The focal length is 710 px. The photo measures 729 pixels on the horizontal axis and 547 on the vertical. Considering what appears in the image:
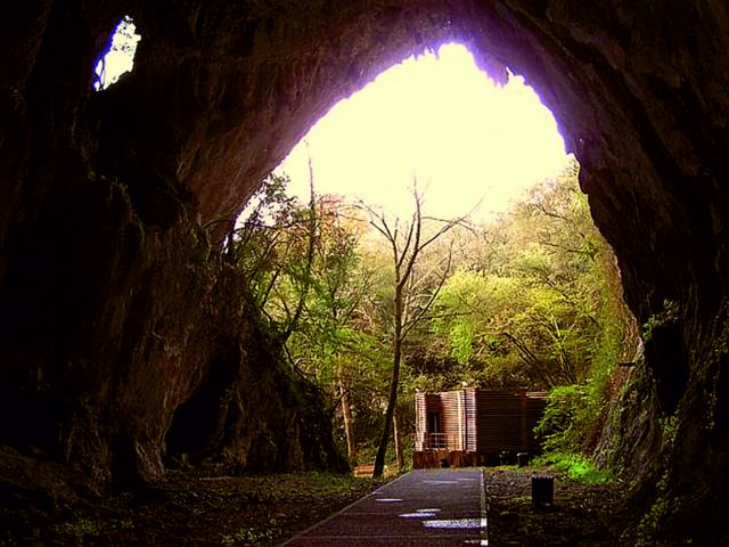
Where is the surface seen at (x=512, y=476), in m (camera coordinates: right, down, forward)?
(3.36, 4.63, 16.27)

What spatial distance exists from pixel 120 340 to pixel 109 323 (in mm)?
581

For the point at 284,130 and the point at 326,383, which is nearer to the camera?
the point at 284,130

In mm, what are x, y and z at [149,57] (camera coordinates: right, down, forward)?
(-3743, -3763, 12461)

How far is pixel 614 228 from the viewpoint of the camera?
11.1m

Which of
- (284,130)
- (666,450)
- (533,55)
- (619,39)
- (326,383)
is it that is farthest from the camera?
(326,383)

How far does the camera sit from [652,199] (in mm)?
8766

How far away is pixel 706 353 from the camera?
705 centimetres

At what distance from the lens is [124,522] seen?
25.5ft

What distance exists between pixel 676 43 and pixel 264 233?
46.9 feet

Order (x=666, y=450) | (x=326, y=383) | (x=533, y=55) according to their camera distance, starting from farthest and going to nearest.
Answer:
(x=326, y=383) → (x=533, y=55) → (x=666, y=450)

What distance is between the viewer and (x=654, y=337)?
32.4 ft

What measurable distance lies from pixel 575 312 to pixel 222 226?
13.8 m

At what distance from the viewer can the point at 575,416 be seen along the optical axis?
67.8 ft

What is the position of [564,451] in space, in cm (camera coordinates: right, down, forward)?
(590, 526, 2108)

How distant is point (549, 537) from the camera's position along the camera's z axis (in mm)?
6910

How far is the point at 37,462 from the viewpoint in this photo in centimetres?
880

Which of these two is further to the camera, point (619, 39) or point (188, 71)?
point (188, 71)

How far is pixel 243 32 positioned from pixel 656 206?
732 cm

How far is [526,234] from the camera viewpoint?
30.9 meters

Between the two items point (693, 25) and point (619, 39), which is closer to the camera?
point (693, 25)

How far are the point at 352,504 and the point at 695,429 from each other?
4991mm

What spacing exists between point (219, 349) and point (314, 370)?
369 inches
